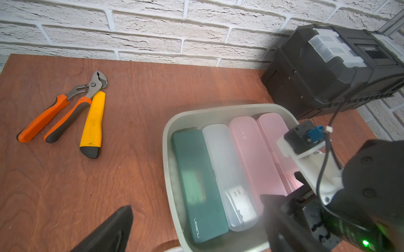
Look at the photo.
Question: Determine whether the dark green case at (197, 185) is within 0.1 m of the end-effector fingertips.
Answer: no

